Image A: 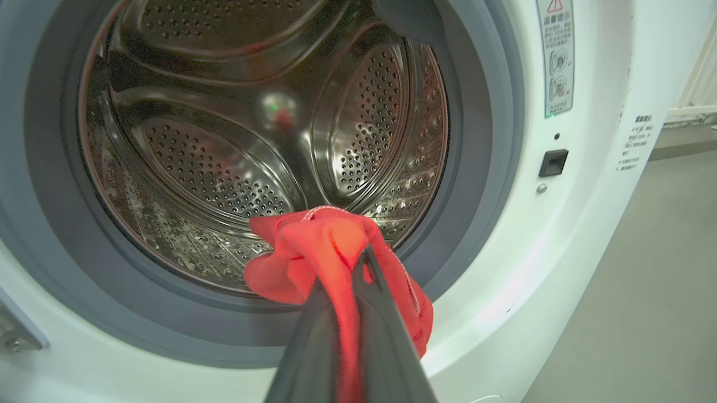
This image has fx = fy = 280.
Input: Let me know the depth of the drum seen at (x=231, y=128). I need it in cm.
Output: 40.2 cm
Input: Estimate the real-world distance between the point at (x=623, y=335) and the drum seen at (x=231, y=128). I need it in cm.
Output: 81.1 cm
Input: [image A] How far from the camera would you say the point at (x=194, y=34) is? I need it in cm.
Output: 33.2 cm
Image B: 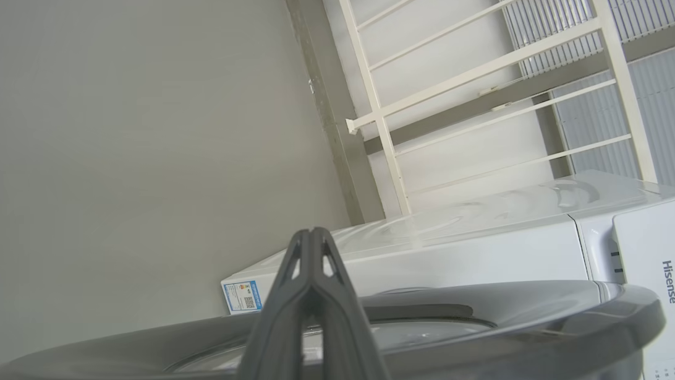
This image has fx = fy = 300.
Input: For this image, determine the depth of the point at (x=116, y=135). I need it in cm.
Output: 56.8 cm
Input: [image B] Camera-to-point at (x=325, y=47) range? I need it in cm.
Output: 131.4 cm
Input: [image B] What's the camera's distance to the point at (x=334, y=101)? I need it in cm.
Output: 128.7 cm
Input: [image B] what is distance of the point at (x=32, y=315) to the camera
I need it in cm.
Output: 40.2 cm
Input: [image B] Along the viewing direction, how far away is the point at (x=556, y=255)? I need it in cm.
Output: 37.0 cm
